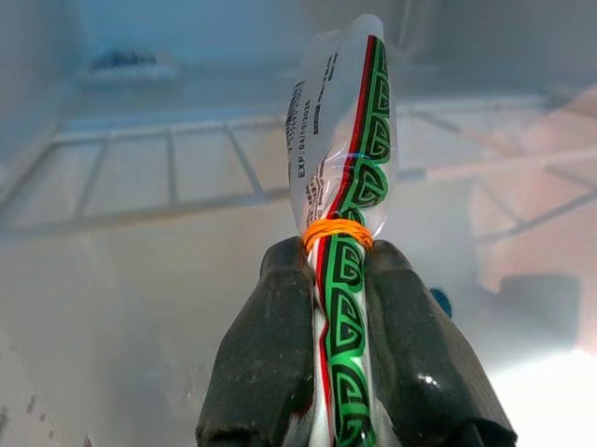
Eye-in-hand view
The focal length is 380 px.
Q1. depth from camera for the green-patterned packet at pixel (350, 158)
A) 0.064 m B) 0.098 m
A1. B

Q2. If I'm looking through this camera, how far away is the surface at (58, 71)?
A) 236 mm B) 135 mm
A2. A

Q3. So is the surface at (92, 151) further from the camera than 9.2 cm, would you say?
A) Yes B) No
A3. A

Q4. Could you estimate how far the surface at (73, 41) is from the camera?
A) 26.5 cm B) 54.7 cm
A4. A

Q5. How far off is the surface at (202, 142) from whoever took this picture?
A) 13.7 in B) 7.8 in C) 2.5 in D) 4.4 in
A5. B

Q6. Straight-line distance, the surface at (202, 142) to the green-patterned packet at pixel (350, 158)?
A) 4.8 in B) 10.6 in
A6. A

